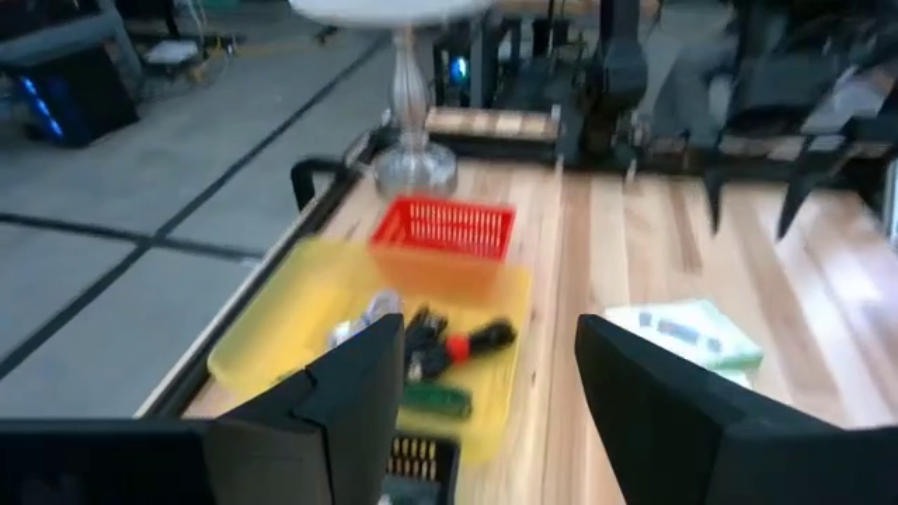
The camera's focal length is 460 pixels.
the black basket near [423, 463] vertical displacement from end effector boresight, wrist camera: down: 21 cm
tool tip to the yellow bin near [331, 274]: 44 cm
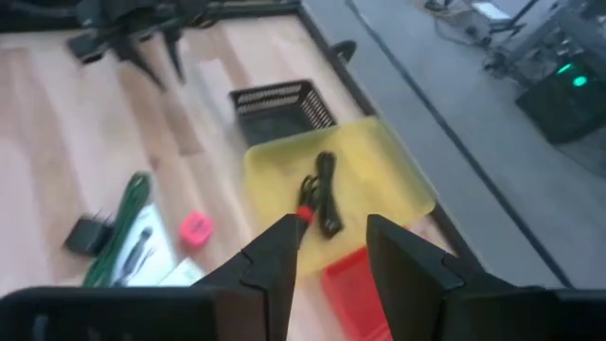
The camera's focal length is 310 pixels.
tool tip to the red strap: 34 cm
